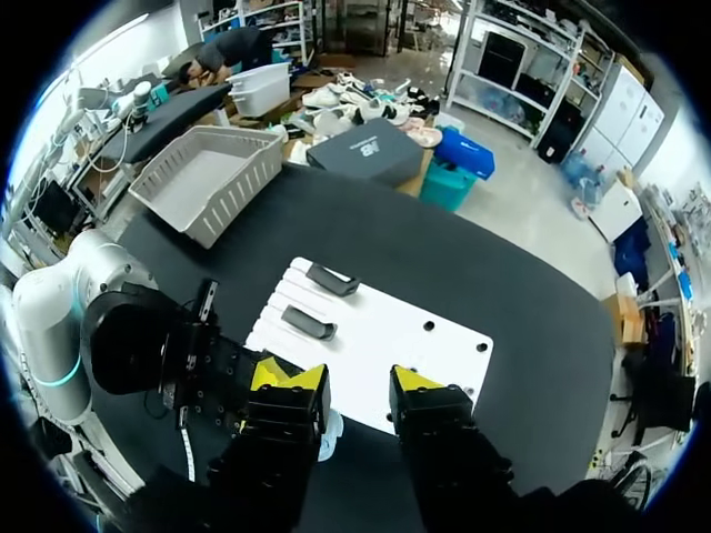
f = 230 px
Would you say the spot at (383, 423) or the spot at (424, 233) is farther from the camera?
The spot at (424, 233).

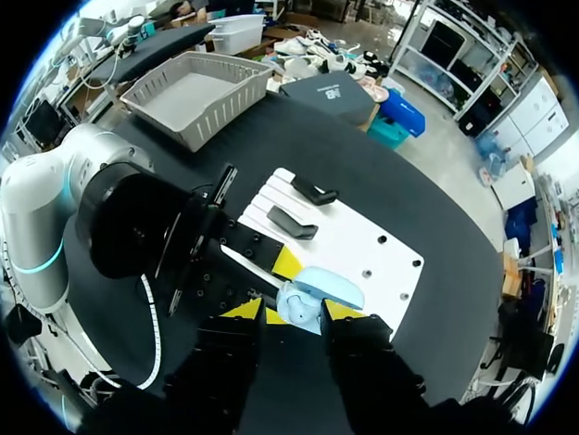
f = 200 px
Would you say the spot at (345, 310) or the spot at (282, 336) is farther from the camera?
The spot at (282, 336).

